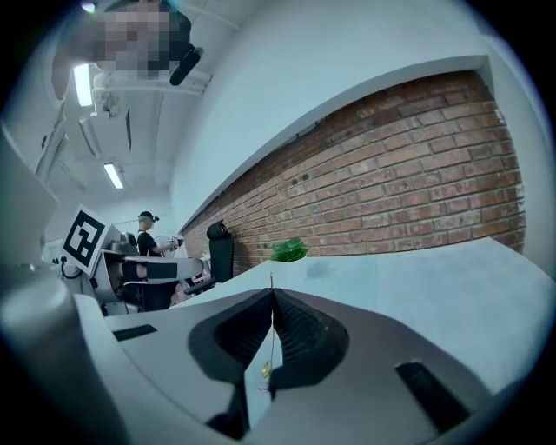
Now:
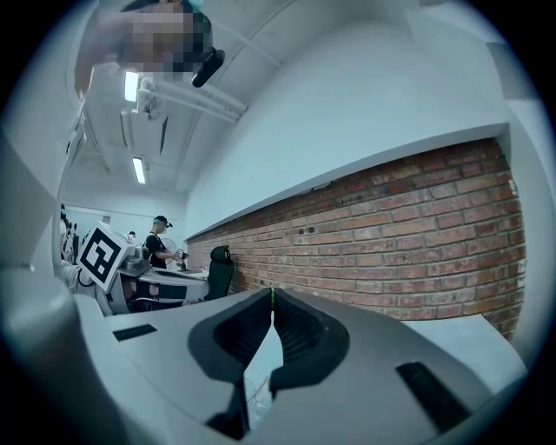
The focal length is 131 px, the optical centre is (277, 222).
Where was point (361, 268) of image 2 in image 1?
[364, 204]
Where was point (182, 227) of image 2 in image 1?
[172, 220]
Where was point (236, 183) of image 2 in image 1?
[216, 153]
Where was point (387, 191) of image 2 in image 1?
[376, 123]
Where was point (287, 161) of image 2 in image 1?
[265, 111]
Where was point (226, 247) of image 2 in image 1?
[220, 222]
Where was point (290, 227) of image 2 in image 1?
[282, 180]
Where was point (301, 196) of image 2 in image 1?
[288, 146]
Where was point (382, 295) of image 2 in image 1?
[391, 227]
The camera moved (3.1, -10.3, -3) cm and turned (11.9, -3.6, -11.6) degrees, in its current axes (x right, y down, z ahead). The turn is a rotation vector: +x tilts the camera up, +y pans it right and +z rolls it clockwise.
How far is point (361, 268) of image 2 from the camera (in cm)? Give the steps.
Same point in image 1: (364, 204)
Lens distortion: too large to triangulate
Depth: about 50.6 cm
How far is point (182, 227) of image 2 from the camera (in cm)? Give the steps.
Same point in image 1: (172, 220)
Lens distortion: too large to triangulate
Depth: about 374.2 cm
